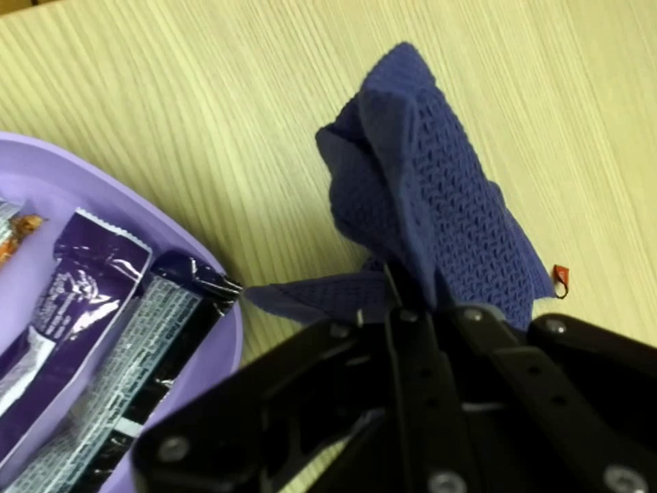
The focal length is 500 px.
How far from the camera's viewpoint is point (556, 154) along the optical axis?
412mm

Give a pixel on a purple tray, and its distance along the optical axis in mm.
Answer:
(44, 191), 246 mm

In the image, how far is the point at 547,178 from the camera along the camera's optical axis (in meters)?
0.41

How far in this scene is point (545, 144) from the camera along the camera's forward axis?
15.99 inches

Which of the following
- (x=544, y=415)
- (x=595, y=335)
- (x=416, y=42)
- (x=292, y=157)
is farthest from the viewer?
(x=416, y=42)

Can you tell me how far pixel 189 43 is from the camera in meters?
0.28

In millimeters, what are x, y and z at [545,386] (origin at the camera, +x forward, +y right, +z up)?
(91, 39, -25)

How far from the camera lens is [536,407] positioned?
0.281ft

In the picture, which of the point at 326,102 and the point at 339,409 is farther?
the point at 326,102

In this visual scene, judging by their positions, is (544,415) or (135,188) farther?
(135,188)

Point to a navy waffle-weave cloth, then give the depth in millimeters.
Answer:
(461, 218), 167 millimeters

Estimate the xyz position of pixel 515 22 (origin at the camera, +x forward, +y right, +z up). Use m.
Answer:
(0.392, 0.147, 0.175)

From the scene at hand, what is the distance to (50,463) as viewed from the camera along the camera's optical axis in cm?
23.1

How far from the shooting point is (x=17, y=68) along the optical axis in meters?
0.24

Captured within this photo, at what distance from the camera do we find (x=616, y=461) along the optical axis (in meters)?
0.07

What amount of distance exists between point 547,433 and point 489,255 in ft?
0.33

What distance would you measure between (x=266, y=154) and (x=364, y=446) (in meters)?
0.24

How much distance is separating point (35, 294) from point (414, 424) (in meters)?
0.23
